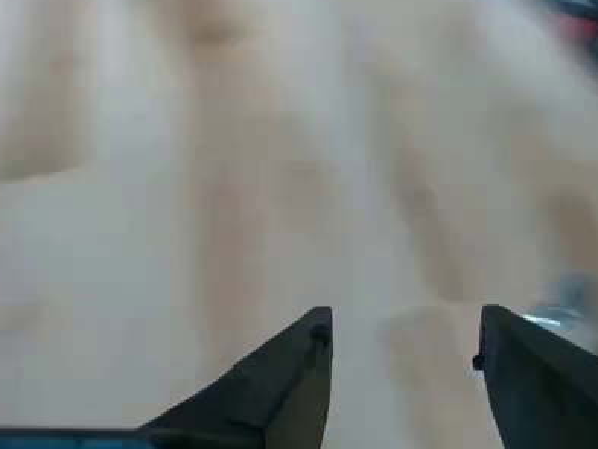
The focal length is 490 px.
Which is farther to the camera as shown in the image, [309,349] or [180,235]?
[180,235]

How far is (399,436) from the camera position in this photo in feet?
0.628

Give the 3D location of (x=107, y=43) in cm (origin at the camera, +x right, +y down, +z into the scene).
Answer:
(-12.5, -12.0, 35.1)

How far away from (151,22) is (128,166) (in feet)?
0.443

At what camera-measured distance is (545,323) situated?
21.4 cm

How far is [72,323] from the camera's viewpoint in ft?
0.760

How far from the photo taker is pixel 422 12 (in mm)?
359

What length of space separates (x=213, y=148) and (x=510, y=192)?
16.8 centimetres

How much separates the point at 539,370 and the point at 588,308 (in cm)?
17.6

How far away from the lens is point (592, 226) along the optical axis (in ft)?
0.796

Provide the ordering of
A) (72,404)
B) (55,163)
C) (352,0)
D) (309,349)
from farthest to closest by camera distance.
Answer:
(352,0), (55,163), (72,404), (309,349)

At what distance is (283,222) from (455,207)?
9.1cm

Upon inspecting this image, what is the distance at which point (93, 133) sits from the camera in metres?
0.301

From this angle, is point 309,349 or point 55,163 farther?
point 55,163

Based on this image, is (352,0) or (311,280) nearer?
(311,280)

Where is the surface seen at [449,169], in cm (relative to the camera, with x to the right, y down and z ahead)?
(8.5, -3.1, 27.1)

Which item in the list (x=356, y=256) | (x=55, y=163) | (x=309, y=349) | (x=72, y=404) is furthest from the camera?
(x=55, y=163)

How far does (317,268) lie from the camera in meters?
0.239

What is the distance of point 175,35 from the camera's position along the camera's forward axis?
1.159 ft

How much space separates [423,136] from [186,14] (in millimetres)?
197

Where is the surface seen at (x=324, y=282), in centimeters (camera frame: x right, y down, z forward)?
(1.3, 2.8, 23.5)

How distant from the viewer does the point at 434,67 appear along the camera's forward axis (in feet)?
1.060

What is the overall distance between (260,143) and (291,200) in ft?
0.148
